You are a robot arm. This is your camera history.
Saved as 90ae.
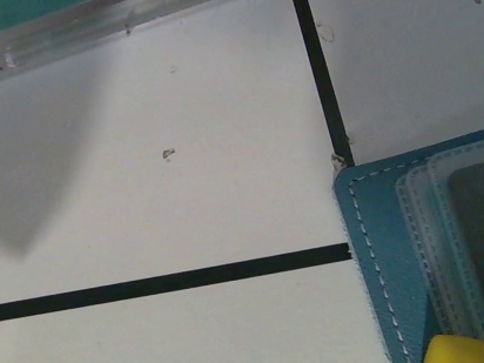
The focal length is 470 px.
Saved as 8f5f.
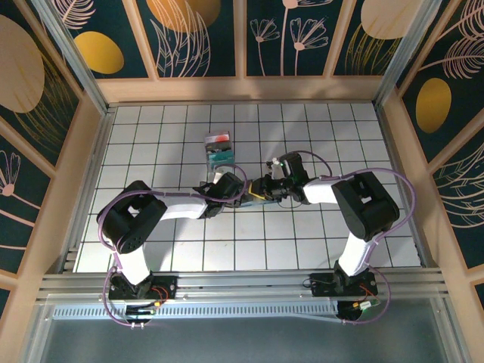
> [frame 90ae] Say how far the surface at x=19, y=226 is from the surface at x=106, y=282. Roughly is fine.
approximately 3cm
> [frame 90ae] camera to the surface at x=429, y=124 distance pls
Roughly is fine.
approximately 12cm
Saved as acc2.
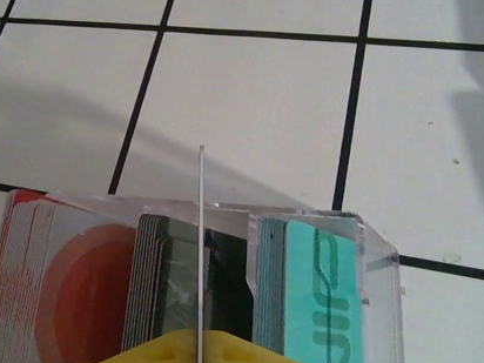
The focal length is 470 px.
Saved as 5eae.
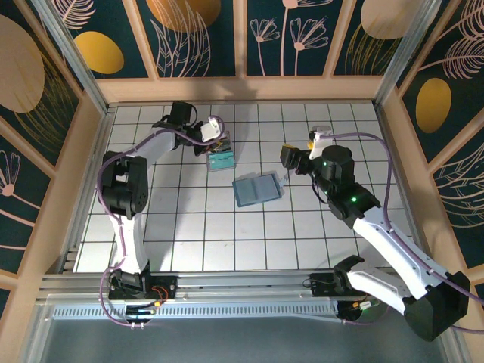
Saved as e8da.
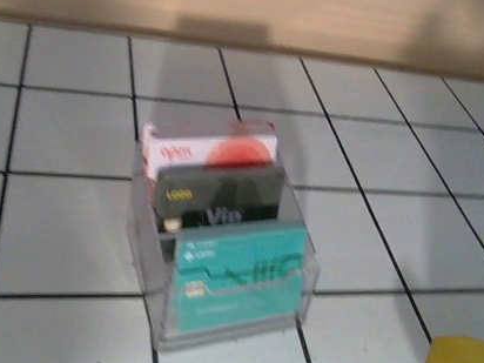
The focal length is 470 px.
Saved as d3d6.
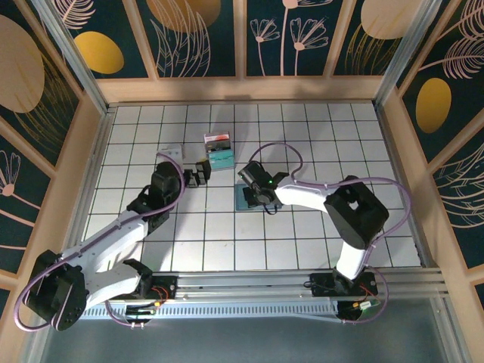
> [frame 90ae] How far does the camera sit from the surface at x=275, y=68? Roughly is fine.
approximately 12cm
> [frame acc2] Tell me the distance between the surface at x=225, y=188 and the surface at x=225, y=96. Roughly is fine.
approximately 5cm
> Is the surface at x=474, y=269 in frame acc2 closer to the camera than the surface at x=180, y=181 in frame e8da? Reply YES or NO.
YES
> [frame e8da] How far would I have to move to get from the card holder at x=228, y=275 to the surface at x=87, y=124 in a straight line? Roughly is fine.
approximately 19cm
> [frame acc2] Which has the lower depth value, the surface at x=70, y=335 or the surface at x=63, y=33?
the surface at x=70, y=335
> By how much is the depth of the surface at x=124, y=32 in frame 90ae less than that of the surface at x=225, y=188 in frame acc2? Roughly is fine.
8cm
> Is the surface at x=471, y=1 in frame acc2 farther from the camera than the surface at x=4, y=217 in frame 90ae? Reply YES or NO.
YES
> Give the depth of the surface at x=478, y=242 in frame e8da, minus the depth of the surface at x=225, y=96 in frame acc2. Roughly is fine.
21cm
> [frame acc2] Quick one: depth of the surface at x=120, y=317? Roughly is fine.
approximately 13cm
